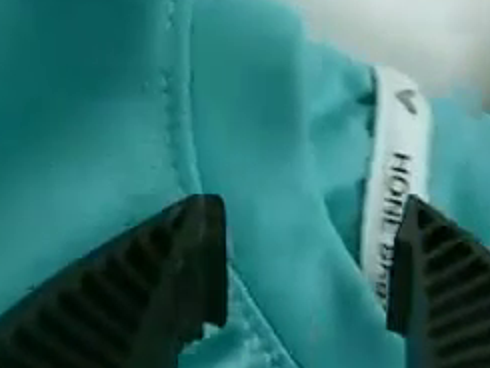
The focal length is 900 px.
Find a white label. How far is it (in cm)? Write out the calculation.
Position in the image: (403, 117)
Edges: (369, 185), (427, 190)
Size in pixels = √((427 - 369)² + (190 - 185)²) = 58 px
True size ≈ 1.1 cm
Depth = focal length · true size / size in pixels = 900 · 1.1 / 58 = 17.1 cm
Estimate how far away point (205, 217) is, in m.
0.13
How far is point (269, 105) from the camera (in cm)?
15.5
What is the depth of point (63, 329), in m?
0.10
